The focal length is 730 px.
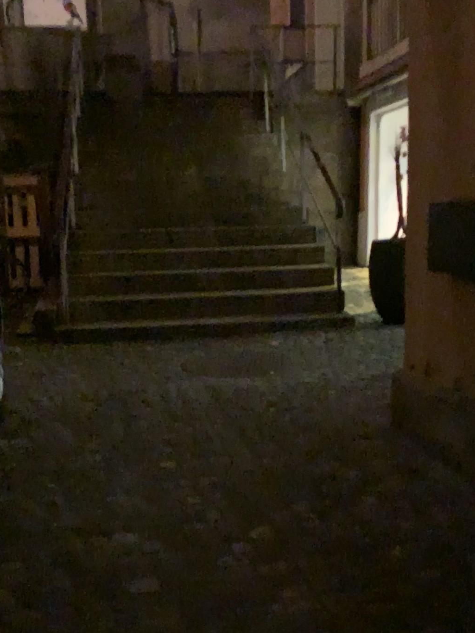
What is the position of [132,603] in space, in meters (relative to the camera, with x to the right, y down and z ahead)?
(-0.31, 0.85, 2.14)

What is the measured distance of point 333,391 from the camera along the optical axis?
158 inches

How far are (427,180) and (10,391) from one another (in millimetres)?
2511

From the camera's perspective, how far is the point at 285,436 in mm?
3403

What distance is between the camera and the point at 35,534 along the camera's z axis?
255 centimetres

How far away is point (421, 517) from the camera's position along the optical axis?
104 inches

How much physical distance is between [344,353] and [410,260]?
1.49 m

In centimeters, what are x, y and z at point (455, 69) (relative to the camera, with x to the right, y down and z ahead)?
(87, -99, 296)

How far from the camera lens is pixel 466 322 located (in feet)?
9.62

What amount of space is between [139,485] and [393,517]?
993 mm

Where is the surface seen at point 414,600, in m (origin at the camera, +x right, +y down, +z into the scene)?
(0.52, 0.83, 2.15)

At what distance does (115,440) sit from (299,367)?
1511 mm

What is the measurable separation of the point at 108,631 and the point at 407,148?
8.01 ft

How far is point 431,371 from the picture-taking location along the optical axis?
325cm

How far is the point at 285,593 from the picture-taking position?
7.18 ft

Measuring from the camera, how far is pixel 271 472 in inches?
120

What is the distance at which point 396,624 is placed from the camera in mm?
2038
